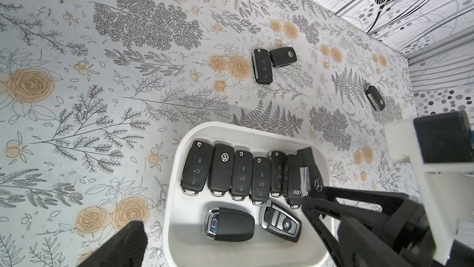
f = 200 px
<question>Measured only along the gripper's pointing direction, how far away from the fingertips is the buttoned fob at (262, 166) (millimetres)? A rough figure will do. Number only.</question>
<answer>192</answer>
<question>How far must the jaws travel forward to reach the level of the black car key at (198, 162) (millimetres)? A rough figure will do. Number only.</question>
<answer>159</answer>
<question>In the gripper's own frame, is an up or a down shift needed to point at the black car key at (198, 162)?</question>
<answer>down</answer>
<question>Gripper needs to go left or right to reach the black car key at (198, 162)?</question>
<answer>left</answer>
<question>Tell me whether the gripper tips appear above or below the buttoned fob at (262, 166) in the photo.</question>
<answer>below</answer>
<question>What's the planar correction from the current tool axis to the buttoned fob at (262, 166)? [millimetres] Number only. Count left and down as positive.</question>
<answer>-39, 130</answer>
